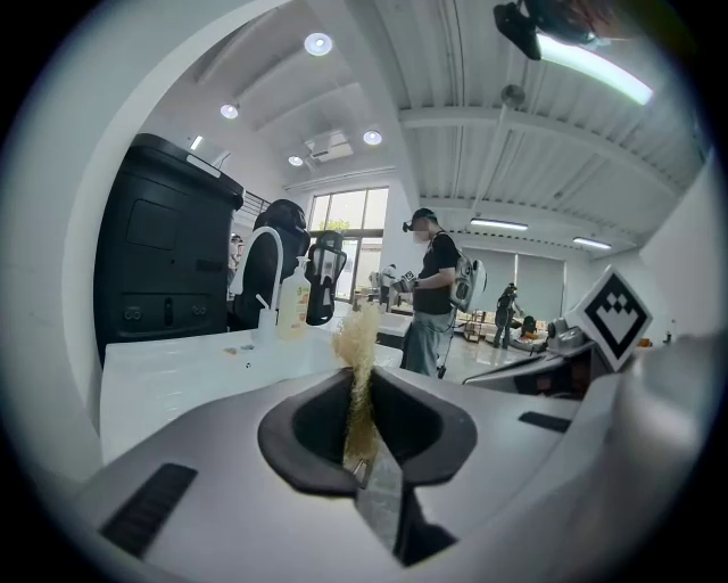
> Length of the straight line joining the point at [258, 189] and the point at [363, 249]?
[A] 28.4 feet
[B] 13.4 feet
B
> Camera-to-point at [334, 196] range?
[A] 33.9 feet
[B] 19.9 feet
B
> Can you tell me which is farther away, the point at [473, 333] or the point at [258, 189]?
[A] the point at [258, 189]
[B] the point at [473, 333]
A
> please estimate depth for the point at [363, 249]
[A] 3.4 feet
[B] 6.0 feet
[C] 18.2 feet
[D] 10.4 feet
C
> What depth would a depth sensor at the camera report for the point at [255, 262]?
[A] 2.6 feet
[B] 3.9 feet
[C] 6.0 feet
A
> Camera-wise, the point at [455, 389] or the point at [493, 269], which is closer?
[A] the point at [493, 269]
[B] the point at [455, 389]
B
